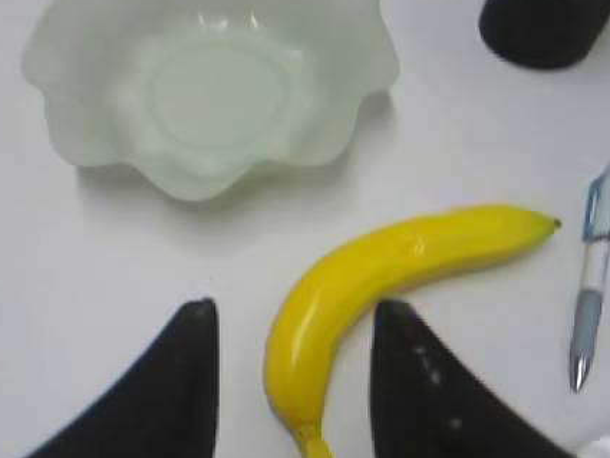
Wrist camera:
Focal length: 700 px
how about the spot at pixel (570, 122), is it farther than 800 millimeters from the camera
no
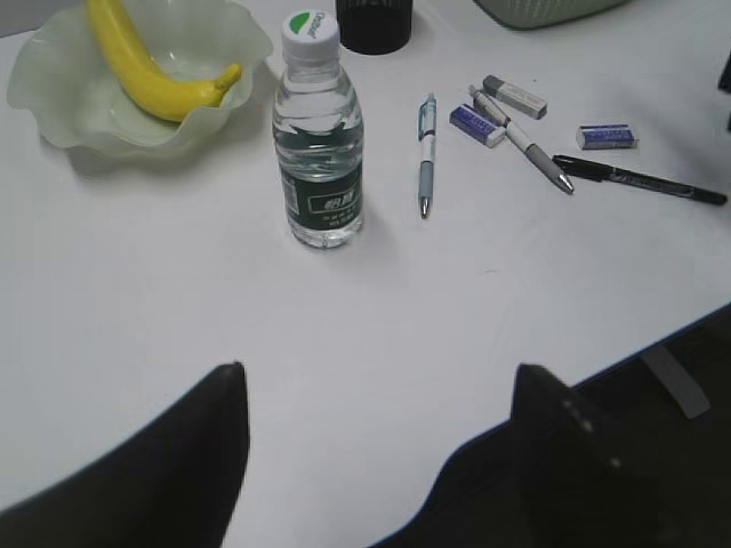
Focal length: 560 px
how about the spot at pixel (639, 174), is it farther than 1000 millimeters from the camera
no
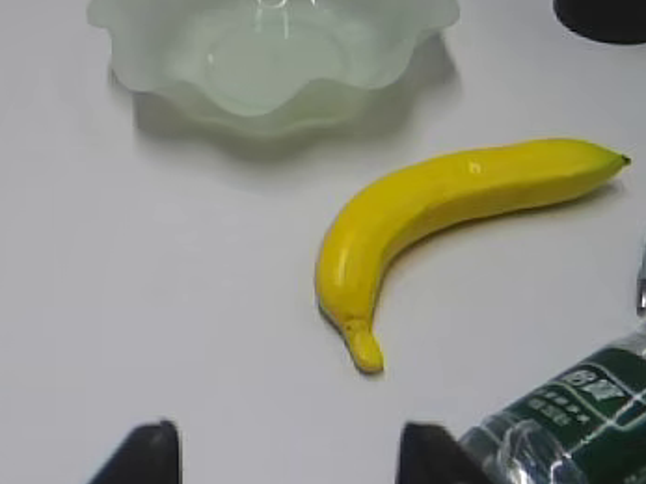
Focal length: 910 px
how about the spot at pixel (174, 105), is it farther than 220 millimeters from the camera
yes
